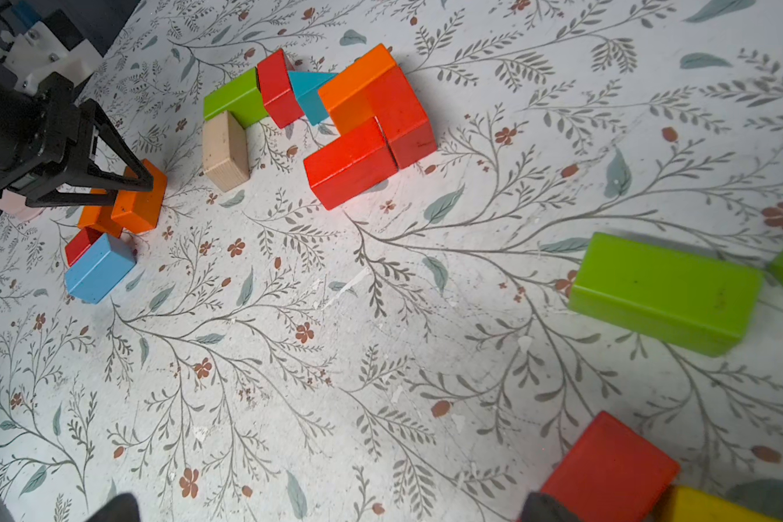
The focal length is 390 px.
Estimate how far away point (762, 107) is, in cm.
20.3
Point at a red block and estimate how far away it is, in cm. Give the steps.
Location: (352, 163)
Edges: (310, 187), (387, 143)
Span in the image = sqrt((387 - 310)^2 + (187 - 143)^2) = 89 px
True span: about 5.9 cm
Depth = focal length * true span / span in the image = 390 * 5.9 / 89 = 25.9 cm
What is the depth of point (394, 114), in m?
0.27
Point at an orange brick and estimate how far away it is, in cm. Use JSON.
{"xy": [138, 205], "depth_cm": 37.6}
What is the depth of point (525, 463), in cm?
19.1
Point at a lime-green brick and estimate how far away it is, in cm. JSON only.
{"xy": [678, 297], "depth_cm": 16.4}
